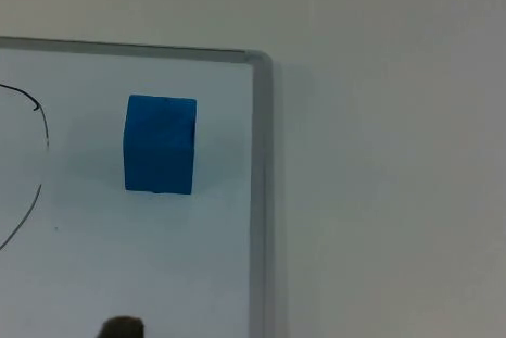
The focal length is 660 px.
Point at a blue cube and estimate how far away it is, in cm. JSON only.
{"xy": [159, 144], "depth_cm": 44.3}
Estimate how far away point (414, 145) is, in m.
0.516
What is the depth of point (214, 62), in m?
0.576
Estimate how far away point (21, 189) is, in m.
0.480
